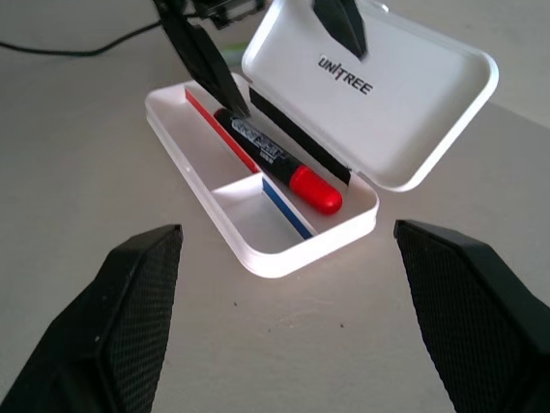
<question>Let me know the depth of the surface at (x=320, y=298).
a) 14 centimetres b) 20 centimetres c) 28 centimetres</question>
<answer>b</answer>
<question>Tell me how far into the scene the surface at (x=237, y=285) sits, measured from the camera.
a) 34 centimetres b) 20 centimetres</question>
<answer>b</answer>
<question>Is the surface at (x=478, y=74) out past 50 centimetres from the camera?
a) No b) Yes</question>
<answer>a</answer>
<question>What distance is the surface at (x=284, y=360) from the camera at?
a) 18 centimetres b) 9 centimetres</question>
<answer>a</answer>
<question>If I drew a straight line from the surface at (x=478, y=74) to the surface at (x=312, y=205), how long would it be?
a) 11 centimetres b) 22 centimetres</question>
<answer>a</answer>
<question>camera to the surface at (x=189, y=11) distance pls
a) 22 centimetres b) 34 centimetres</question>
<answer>a</answer>
